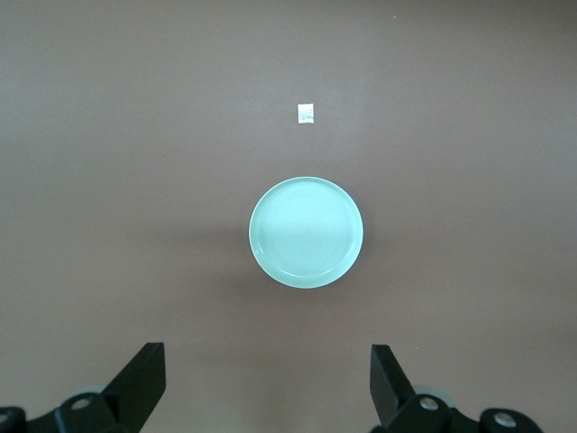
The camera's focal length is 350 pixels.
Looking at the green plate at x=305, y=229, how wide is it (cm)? 18.4 centimetres.
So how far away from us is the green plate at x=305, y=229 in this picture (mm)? 581 millimetres.
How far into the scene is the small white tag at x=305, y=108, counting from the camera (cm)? 54.9 centimetres.
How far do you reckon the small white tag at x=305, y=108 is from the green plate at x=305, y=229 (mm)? 193 millimetres.
